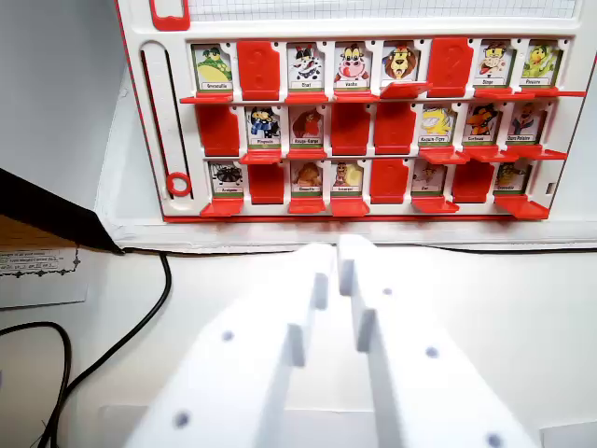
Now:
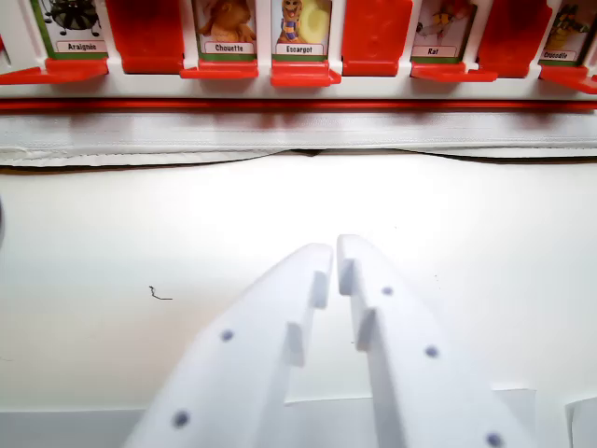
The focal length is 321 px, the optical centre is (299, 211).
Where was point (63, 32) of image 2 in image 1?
[221, 183]
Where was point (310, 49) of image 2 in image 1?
[351, 189]
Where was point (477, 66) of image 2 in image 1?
[451, 197]
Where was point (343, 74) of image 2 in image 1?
[371, 203]
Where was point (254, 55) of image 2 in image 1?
[320, 192]
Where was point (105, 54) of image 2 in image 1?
[242, 193]
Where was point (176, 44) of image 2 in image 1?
[280, 189]
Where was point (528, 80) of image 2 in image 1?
[487, 204]
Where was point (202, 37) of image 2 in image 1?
[293, 184]
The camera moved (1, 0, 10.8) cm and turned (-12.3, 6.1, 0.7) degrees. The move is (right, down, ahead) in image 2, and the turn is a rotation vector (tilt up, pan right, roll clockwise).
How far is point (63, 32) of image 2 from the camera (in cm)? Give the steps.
Same point in image 1: (221, 183)
Lens distortion: small
With the camera's turn undone = (221, 183) rotated by (12.3, -6.1, -0.7) degrees = (178, 110)
Shift in x = 178 − 63 = 115 px
Pixels from centre = 178 − 299 = -121 px
Depth = (focal length × move right − pixels from centre × move ahead) ÷ shift = (321 × 1 − (-121) × 10.8) ÷ 115 = (321 − (-1306.8)) ÷ 115 = 1627.8 ÷ 115 = 14.2 cm
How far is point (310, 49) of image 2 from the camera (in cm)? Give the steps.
Same point in image 1: (351, 189)
Lens distortion: small
With the camera's turn undone = (351, 189) rotated by (12.3, -6.1, -0.7) degrees = (317, 118)
Shift in y = 118 − 49 = 69 px
Pixels from centre = 118 − 211 = -93 px
Depth = (focal length × move down − pixels from centre × move ahead) ÷ shift = (321 × 0 − (-93) × 10.8) ÷ 69 = (0 − (-1004.4)) ÷ 69 = 1004.4 ÷ 69 = 14.6 cm
